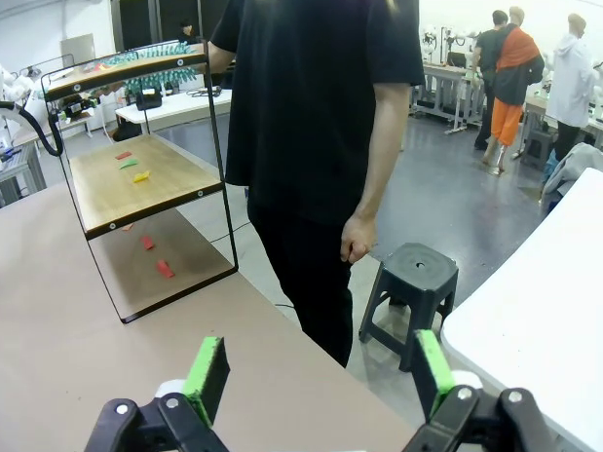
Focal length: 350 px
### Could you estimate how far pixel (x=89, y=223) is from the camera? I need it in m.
0.41 metres.

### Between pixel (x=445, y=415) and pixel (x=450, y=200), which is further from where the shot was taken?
Pixel (x=450, y=200).

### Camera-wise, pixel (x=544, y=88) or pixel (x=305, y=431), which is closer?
Pixel (x=305, y=431).

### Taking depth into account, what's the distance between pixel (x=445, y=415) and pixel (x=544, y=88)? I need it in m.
4.40 metres.

